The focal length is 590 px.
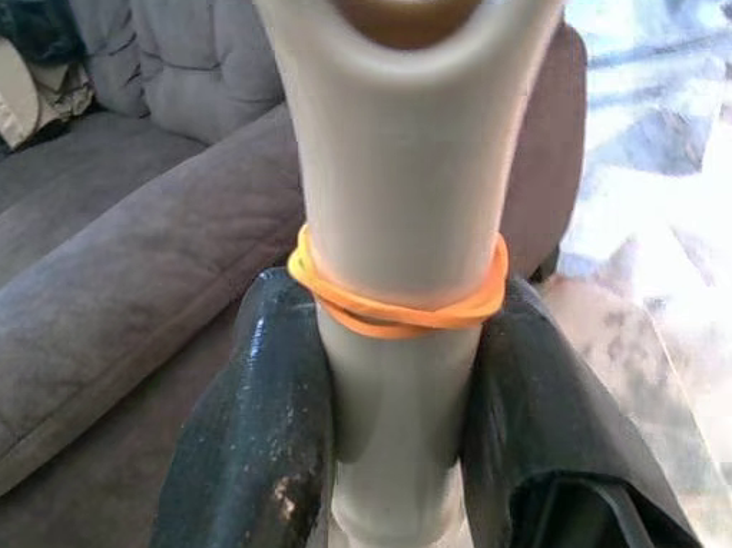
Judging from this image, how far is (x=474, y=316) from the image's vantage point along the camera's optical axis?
65mm

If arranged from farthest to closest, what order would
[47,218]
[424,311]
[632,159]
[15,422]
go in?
[632,159] → [47,218] → [15,422] → [424,311]

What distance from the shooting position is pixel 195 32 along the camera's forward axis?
0.88 m

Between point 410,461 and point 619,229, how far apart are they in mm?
1165

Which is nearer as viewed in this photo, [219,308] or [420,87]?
[420,87]

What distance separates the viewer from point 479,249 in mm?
63

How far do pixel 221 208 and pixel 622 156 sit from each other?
1.06 metres

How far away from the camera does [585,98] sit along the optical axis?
0.87 meters

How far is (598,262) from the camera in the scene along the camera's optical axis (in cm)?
109.0

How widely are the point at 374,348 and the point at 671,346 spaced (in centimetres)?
97.1

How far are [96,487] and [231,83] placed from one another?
555 mm

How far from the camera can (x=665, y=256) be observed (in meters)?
1.05

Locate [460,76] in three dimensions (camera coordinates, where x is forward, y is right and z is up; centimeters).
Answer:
(7.8, 1.3, 2.7)

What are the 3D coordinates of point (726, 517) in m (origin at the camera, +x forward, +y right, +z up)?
(0.722, 0.431, -0.290)

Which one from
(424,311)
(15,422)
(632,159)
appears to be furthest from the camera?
(632,159)

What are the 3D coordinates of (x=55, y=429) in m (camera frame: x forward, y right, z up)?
(0.483, -0.258, -0.130)

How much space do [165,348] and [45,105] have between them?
0.96m

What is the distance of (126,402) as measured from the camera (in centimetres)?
52.6

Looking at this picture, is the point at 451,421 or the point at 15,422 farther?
the point at 15,422

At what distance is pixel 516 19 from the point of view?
0.08 metres

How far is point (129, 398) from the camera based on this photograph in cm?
52.6

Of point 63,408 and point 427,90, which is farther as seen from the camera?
point 63,408

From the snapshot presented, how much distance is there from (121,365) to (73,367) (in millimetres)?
37
